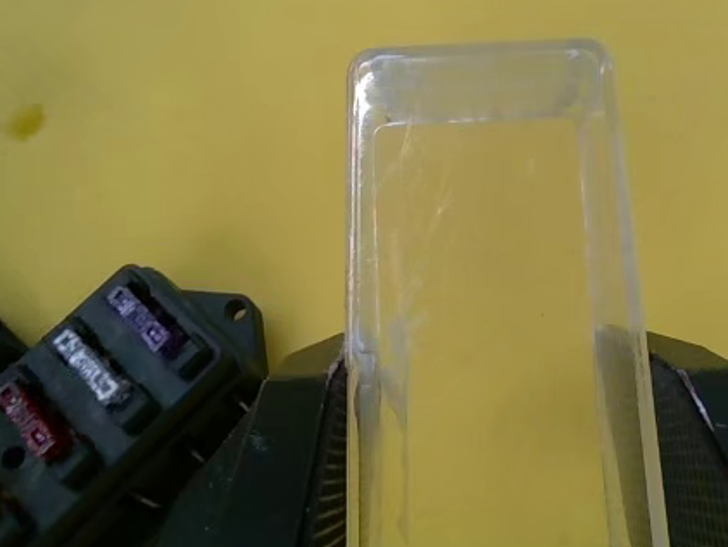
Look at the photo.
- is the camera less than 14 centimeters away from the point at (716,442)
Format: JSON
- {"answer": true}
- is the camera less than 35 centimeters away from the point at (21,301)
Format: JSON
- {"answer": true}
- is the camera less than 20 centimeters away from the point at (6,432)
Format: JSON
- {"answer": true}
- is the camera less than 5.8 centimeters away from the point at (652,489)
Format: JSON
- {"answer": false}
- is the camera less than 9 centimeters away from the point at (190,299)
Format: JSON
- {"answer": false}
